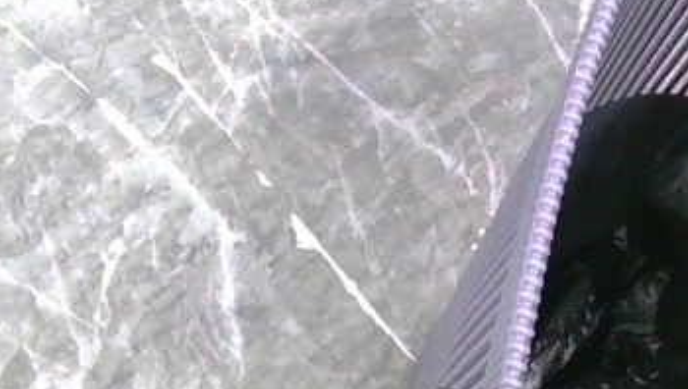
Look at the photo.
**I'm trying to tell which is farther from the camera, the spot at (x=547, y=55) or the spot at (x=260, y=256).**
the spot at (x=547, y=55)

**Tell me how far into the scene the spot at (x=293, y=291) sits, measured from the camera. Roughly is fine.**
45 cm

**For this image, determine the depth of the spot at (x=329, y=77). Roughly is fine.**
50 cm

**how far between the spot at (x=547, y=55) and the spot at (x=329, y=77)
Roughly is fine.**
14 cm

